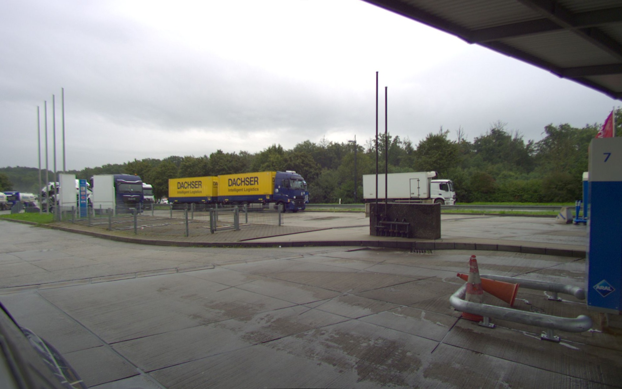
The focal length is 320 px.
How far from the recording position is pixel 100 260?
8012 mm

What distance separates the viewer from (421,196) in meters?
35.7

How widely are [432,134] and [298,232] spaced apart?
38238 millimetres

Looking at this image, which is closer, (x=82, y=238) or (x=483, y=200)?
(x=82, y=238)

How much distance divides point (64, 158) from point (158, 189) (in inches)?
1725

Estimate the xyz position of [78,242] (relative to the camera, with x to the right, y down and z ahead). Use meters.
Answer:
(-8.32, 1.74, 11.83)

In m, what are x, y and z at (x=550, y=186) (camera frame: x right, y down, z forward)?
(27.06, -0.69, 35.82)

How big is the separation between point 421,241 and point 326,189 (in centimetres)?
4428

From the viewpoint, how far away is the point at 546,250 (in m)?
7.83

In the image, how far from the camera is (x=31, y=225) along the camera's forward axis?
2010 cm

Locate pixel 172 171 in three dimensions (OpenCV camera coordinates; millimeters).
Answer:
(-28666, -4596, 69442)

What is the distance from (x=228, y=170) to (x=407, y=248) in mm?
53972

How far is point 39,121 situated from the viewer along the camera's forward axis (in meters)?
30.1

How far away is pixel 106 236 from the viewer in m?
12.5

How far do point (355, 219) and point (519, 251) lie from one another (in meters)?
13.8

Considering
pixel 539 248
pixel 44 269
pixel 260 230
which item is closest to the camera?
pixel 44 269

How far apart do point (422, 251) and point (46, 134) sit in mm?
33183

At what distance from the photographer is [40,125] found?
30.2 metres

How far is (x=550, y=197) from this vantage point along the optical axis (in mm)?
36378

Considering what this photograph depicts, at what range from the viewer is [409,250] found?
360 inches

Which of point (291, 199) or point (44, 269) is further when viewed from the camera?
point (291, 199)

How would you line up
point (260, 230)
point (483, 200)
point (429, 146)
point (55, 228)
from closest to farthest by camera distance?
point (260, 230), point (55, 228), point (483, 200), point (429, 146)

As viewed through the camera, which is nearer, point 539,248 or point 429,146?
point 539,248
